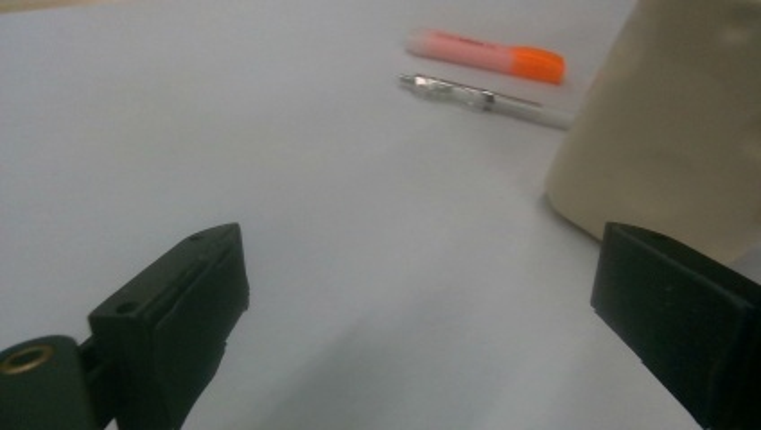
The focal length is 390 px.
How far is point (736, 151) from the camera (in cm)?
12.7
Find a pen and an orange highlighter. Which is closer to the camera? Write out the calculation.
Pen: pixel (435, 88), depth ≈ 25.5 cm
Orange highlighter: pixel (532, 63), depth ≈ 28.5 cm
Comparison: 25.5 < 28.5
Answer: pen
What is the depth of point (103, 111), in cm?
21.9
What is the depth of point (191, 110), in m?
0.227
